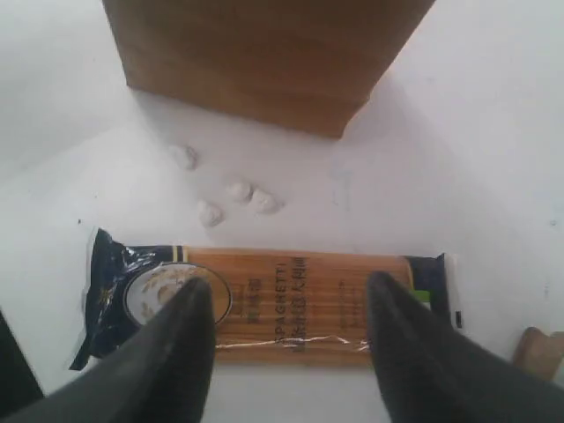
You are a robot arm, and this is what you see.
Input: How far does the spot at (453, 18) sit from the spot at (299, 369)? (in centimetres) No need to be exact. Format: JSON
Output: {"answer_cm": 42}
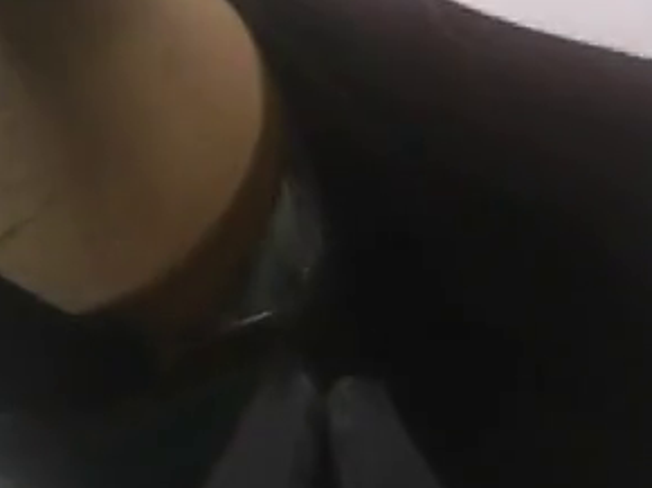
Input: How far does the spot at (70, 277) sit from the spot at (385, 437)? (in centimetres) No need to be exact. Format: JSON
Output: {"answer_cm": 10}
